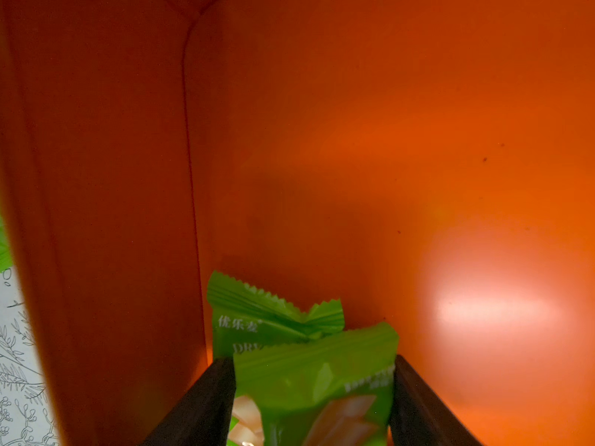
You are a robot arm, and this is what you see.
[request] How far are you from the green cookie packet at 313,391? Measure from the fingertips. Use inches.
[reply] 0.9 inches.
